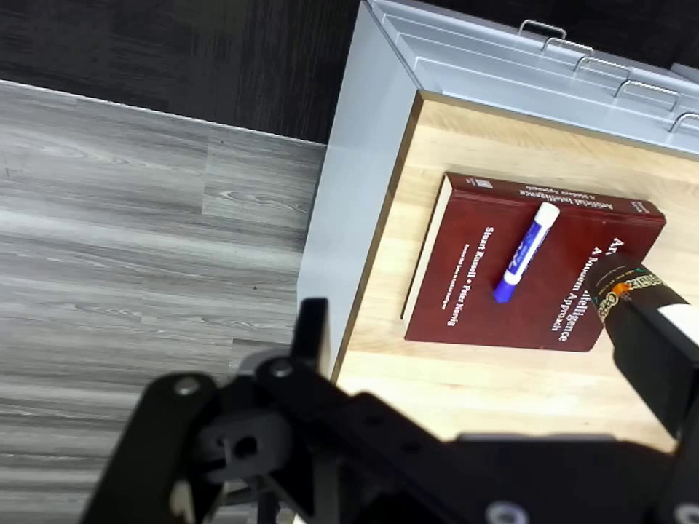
Is it the point at column 472, row 56 or the thick maroon hardback book at column 560, row 266 that's closer to the camera? Answer in a sentence.

When the point at column 472, row 56 and the thick maroon hardback book at column 560, row 266 are compared by distance to the camera, the closer is the thick maroon hardback book at column 560, row 266.

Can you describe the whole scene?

A pale cabinet with metal handles and a light wooden top stands on a floor that is part grey wood-look planks and part very dark. Several items are on or above the wooden top, including some with printed text. Black gripper parts cover much of the bottom and right of the view.

The point at column 277, row 232 is how far from the point at column 472, row 56? Answer in a sentence.

A string stretched from the point at column 472, row 56 to the point at column 277, row 232 would measure 91.5 cm.

Which of the point at column 357, row 86 and the point at column 20, row 201 is at the greater distance from the camera? Answer in a sentence.

Between the point at column 357, row 86 and the point at column 20, row 201, the more distant from the lens is the point at column 20, row 201.

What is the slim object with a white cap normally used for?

It is normally used for writing or drawing.

Are the camera and the slim white-and-purple plastic marker at column 525, row 248 separated by more than 30 cm?

Yes.

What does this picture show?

A robot gripper's camera looks down at a light wooden surface where a few items are set out, beside a grey wood-look floor.

